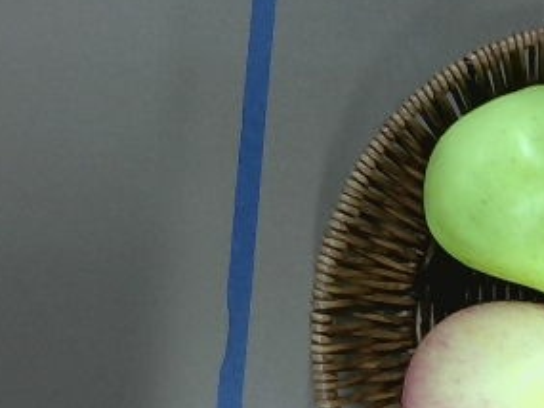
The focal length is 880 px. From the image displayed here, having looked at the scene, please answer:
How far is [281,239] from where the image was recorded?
366mm

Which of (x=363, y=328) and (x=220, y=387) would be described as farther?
(x=220, y=387)

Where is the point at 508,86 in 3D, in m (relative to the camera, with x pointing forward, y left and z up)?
(0.333, -0.092, 0.045)

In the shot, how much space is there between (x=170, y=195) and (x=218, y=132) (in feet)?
0.105

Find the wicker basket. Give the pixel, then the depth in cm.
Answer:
[363, 311], 33.9 cm

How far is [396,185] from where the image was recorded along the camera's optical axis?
0.334 m

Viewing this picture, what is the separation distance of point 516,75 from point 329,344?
12.4 cm

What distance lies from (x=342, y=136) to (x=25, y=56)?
0.134 metres

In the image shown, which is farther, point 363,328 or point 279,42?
point 279,42

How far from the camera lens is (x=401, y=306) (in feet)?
1.151

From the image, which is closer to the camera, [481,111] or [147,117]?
[481,111]

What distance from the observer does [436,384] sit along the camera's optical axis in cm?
30.0

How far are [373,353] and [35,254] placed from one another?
141 mm

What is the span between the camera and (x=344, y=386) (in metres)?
0.328

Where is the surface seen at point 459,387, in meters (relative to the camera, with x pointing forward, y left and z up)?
(0.293, -0.062, -0.060)

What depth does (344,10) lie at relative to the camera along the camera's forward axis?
0.365 metres

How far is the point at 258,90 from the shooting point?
0.366 meters

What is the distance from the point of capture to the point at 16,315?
1.210 ft
